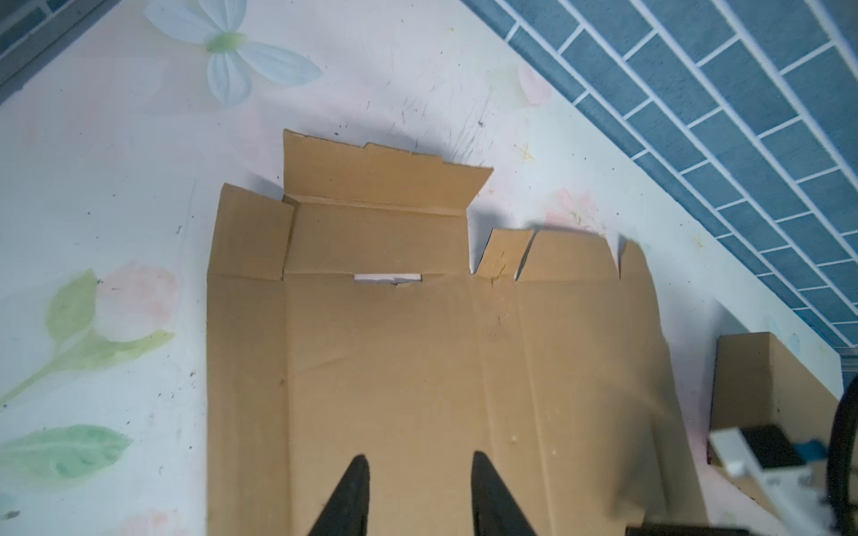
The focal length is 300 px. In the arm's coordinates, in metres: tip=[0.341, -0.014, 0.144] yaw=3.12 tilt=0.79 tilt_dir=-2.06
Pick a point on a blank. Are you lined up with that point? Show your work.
Blank: pixel (464, 371)
Spot straight below the gripper: (335, 411)
Gap right in the image: about 0.106 m
Gap up in the image: about 0.024 m
Image right, in the arm's axes = (cos(yaw), sin(yaw)) = (cos(3.12), sin(3.12)) = (-1.000, 0.022)
Image up, in the arm's axes = (-sin(yaw), cos(yaw)) = (-0.022, -1.000)
Move = gap right * image right + gap up * image up = 0.106 * (-1.000, 0.022) + 0.024 * (-0.022, -1.000) = (-0.107, -0.022) m
New position = tip + move = (0.341, -0.014) + (-0.107, -0.022) = (0.234, -0.036) m
Distance to move = sqrt((-0.107)^2 + (-0.022)^2) = 0.109 m
Lined up (within 0.02 m)? 0.109 >= 0.02, so no
